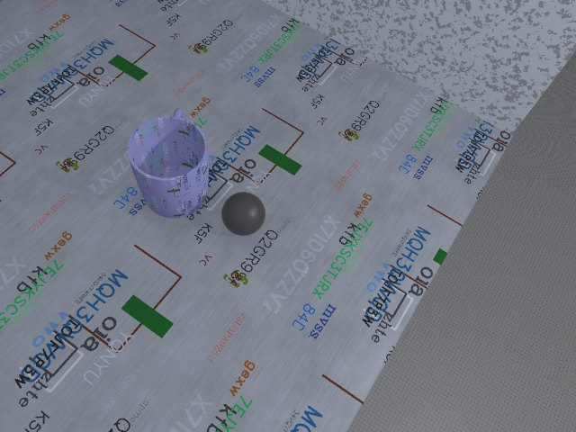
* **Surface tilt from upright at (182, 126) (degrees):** 1
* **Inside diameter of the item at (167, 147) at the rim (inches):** 3.5
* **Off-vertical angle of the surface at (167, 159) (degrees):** 5
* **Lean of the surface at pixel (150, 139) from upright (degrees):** 1
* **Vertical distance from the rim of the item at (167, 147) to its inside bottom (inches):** 3.8
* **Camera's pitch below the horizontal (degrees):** 61
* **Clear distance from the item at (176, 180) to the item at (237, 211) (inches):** 1.2
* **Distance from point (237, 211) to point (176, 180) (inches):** 3.3
